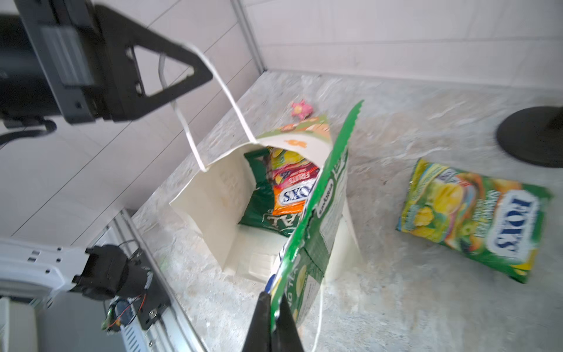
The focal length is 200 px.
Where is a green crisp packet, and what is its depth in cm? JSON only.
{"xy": [479, 214], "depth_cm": 28.2}
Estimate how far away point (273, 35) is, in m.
0.699
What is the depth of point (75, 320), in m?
0.502
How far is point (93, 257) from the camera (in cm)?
37.6
